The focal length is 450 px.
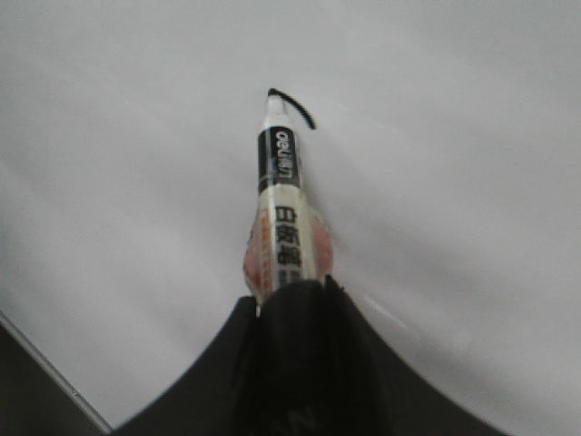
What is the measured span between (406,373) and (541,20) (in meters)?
0.096

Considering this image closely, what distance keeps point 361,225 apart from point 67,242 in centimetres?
23.4

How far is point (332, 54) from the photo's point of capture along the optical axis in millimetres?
150

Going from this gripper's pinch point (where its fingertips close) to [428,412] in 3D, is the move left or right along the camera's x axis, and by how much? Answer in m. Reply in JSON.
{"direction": "right", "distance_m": 0.018}

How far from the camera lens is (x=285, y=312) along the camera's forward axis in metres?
0.102

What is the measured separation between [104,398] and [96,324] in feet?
0.285

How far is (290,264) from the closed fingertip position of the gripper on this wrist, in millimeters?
17

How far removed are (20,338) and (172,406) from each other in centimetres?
44.9

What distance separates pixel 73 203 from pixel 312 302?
0.237 meters

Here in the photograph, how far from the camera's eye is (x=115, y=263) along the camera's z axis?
291 mm

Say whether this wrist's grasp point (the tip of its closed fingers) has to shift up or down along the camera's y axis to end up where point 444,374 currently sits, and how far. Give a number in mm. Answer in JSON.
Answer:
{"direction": "down", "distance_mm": 33}

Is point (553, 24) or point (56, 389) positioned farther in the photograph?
point (56, 389)

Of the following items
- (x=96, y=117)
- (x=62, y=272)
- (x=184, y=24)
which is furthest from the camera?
(x=62, y=272)

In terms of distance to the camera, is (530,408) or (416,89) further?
(530,408)

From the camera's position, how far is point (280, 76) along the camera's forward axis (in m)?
0.166

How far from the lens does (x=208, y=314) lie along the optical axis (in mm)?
255

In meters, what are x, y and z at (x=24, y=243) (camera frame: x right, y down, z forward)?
(-0.208, 0.029, 0.356)

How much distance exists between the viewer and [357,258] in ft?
0.586

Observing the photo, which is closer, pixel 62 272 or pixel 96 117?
pixel 96 117

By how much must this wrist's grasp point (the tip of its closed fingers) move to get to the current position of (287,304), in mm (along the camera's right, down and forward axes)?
(-3, -9, -12)

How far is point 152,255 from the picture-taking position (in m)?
0.266

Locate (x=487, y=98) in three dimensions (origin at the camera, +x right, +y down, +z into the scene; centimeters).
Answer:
(5.7, -3.1, 12.9)

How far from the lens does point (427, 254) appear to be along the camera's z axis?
16.0cm

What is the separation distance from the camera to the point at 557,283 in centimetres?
13.8

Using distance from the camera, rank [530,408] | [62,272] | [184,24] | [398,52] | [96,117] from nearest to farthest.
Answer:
1. [398,52]
2. [530,408]
3. [184,24]
4. [96,117]
5. [62,272]

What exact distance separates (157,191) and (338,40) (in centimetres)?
13.5

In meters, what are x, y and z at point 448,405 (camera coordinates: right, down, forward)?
(0.025, 0.030, 0.069)
